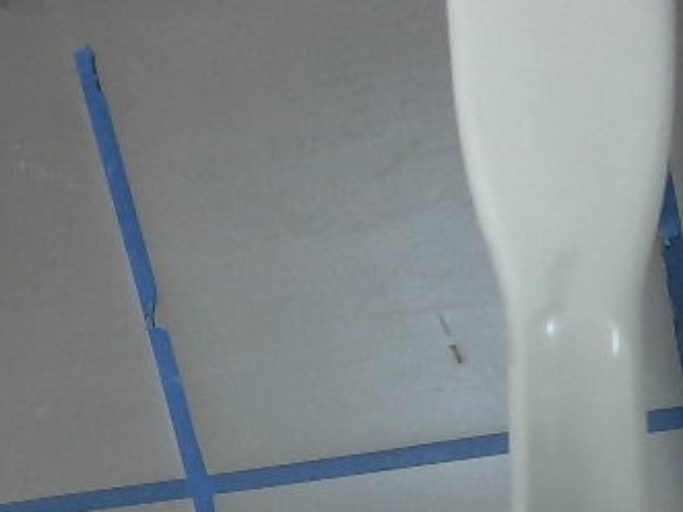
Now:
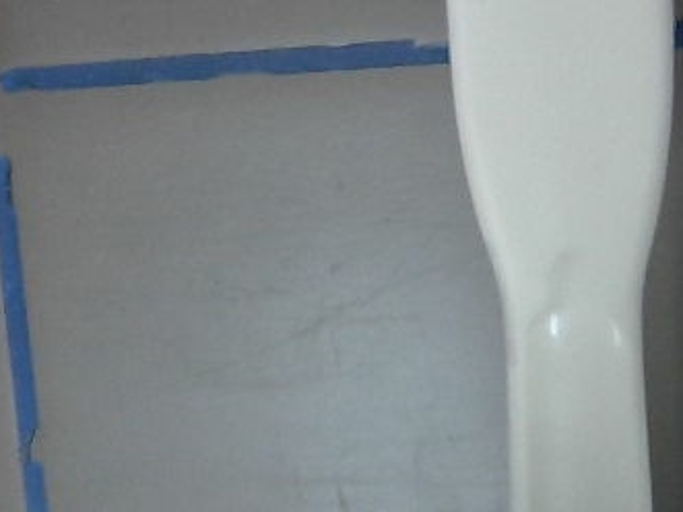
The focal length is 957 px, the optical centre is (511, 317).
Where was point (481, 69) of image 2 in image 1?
moved
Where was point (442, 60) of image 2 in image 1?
out of view
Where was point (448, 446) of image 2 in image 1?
hidden
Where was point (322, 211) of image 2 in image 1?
[385, 50]
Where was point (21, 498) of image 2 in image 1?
[154, 366]
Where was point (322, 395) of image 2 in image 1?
[411, 229]
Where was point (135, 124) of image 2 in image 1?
out of view
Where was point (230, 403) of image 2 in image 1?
[327, 250]
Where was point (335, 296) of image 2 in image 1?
[409, 131]
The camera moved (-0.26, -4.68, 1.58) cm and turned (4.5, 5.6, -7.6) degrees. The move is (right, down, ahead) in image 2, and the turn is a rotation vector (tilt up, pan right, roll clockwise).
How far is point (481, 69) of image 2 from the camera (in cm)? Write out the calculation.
Match in image 1: it moved, so can't triangulate
Depth by eye ≈ 15.7 cm
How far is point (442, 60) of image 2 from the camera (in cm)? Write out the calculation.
Match in image 1: out of view, so can't triangulate
Depth by eye ≈ 37.8 cm
